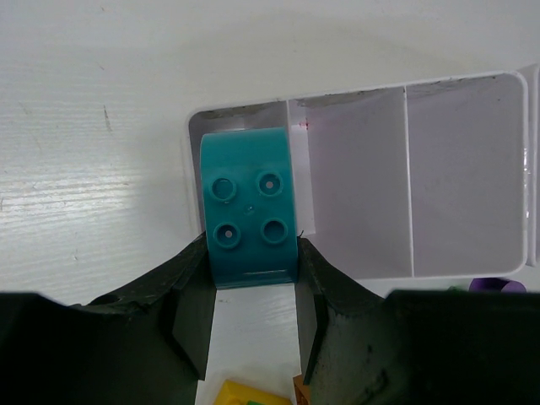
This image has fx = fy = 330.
To grasp the white divided tray at x=374, y=213, the jaws have to slide right.
The approach depth from the fingertips to the white divided tray at x=374, y=213 is about 3 centimetres.
